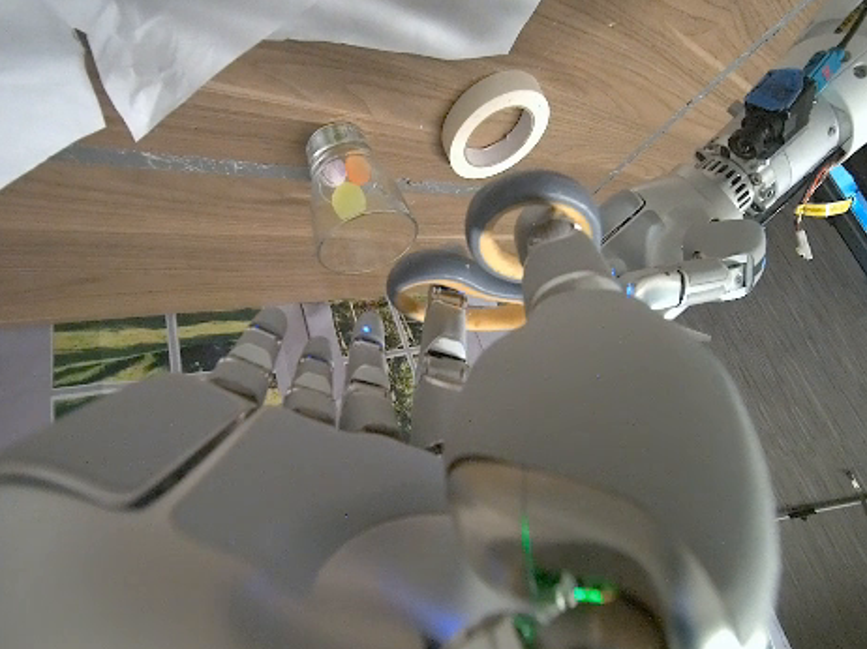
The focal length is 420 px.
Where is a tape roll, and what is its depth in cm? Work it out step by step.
Position in the image: (507, 89)
Edge pixels: (445, 149), (544, 99)
Span in pixels = sqrt((544 - 445)^2 + (149 - 99)^2) = 111 px
True span ≈ 11.0 cm
Depth = focal length * true span / span in pixels = 420 * 11.0 / 111 = 41.6 cm
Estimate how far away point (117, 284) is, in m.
0.46
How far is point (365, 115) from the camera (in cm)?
38.7
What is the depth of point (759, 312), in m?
1.71
